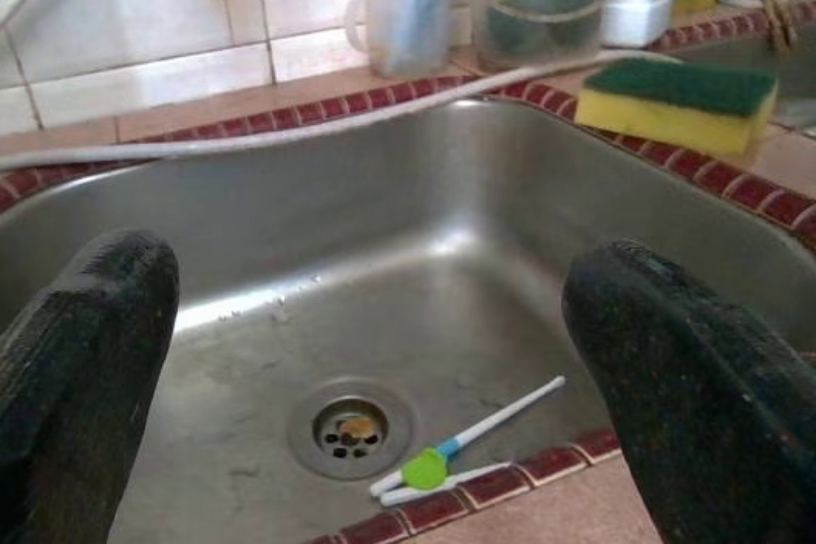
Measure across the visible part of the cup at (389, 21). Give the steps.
Real size ≈ 8.8 cm
Edge pixels: (345, 18), (449, 26)
Size in the image = √((449 - 345)² + (26 - 18)²) = 104 px
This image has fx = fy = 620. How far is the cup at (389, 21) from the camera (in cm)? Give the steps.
Distance from the camera = focal length × real size / size in the image = 620 × 8.8 / 104 = 52.5 cm
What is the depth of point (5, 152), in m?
0.451
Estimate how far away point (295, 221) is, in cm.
49.5
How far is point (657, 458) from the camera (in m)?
0.077
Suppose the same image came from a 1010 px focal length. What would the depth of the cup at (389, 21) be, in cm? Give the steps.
Distance from the camera = focal length × real size / size in the image = 1010 × 8.8 / 104 = 85.5 cm
